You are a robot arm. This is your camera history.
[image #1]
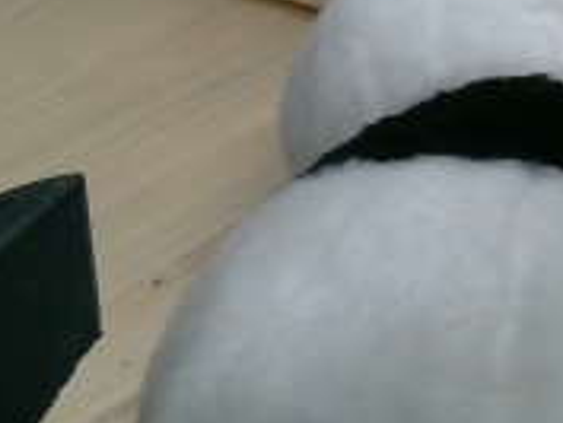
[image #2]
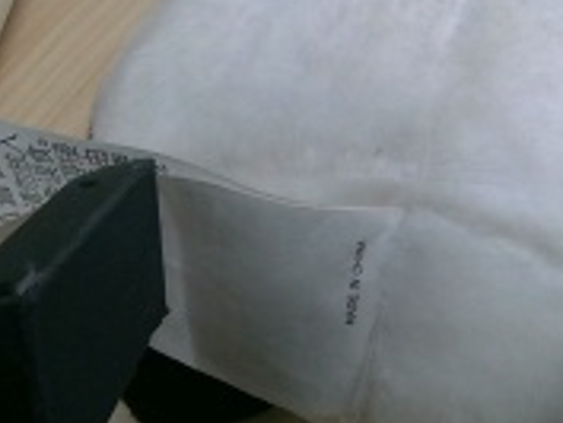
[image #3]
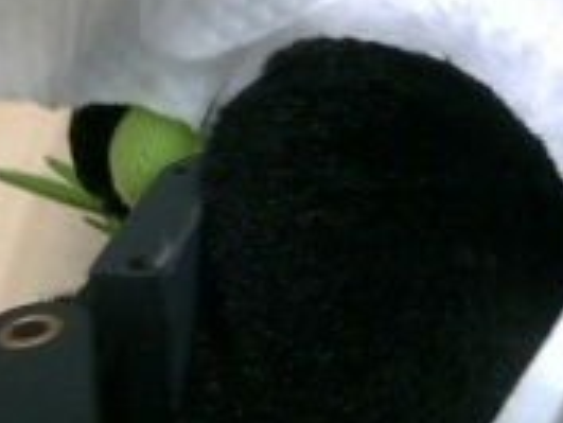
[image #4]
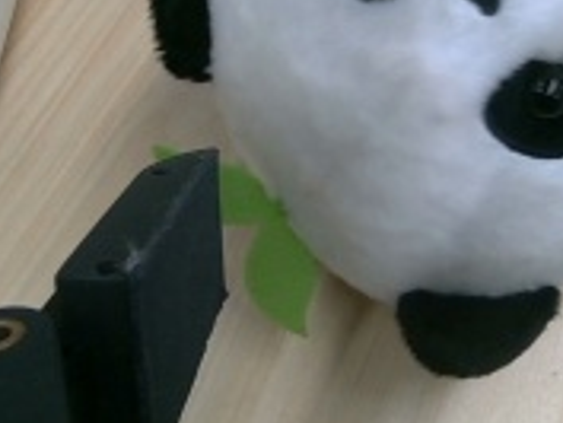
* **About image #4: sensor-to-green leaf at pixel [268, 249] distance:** 0.207 m
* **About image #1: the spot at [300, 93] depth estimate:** 0.196 m
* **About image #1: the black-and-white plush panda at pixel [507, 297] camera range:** 0.114 m
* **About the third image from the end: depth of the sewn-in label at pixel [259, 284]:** 0.097 m
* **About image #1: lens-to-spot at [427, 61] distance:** 0.163 m
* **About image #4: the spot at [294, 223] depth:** 0.171 m
